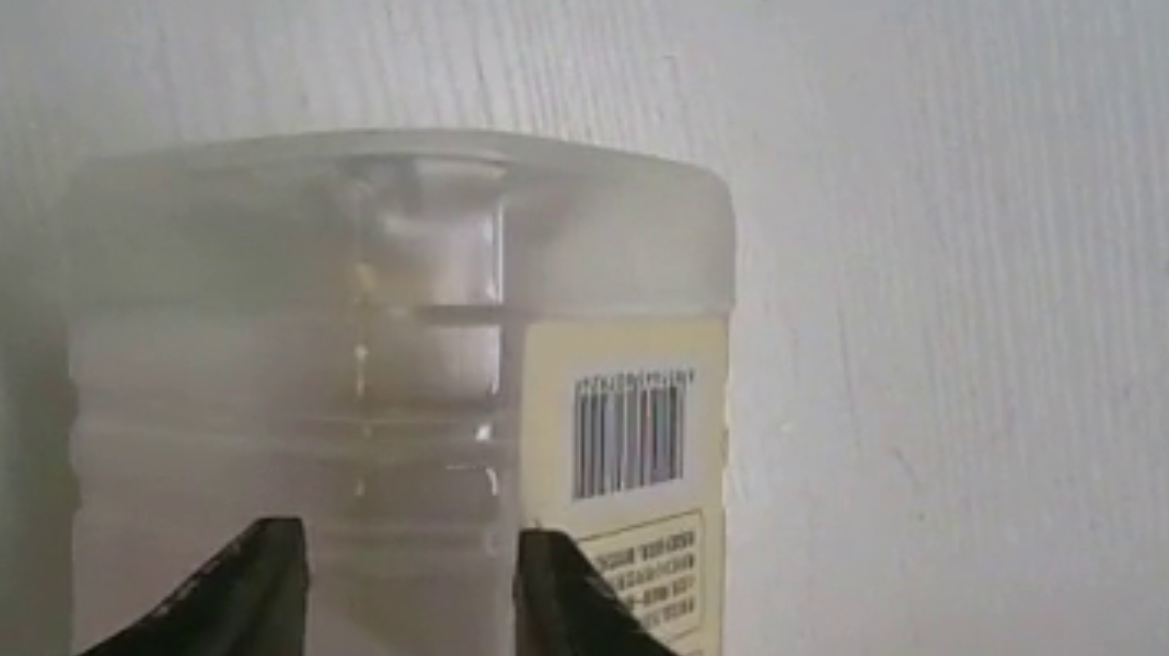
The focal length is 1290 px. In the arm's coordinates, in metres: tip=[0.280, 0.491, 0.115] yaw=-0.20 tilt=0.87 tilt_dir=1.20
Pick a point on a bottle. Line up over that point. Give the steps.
Bottle: at (412, 339)
Where the gripper would land: (384, 545)
Offset right in the image ≈ 0.003 m
Offset up in the image ≈ 0.027 m
Image right, in the arm's axes = (cos(yaw), sin(yaw)) = (cos(-0.20), sin(-0.20)) = (0.980, -0.199)
Image up, in the arm's axes = (-sin(yaw), cos(yaw)) = (0.199, 0.980)
Move = offset right × image right + offset up × image up = 0.003 × (0.980, -0.199) + 0.027 × (0.199, 0.980) = (0.008, 0.026) m
New position = tip + move = (0.280, 0.491) + (0.008, 0.026) = (0.288, 0.517) m
Length of the move = √(0.008² + 0.026²) = 0.027 m
Lined up before the move (within 0.02 m)? 0.027 ≥ 0.02, so no
